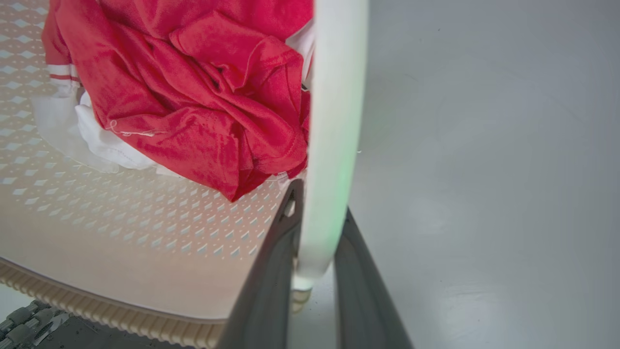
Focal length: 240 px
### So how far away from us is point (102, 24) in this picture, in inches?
6.8 in

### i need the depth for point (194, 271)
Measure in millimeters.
160 mm

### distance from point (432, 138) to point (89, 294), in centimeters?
27.9 cm

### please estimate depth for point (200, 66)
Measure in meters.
0.187 m

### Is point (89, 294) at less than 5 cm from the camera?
no

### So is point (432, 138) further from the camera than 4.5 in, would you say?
yes

